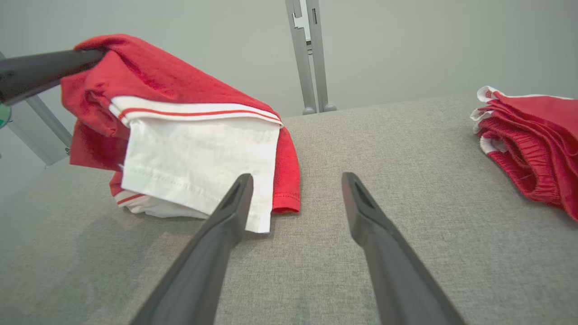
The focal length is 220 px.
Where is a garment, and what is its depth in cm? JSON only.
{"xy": [169, 124], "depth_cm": 17.3}
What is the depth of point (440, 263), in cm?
16.5
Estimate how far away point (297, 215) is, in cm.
22.3
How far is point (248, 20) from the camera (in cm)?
59.3
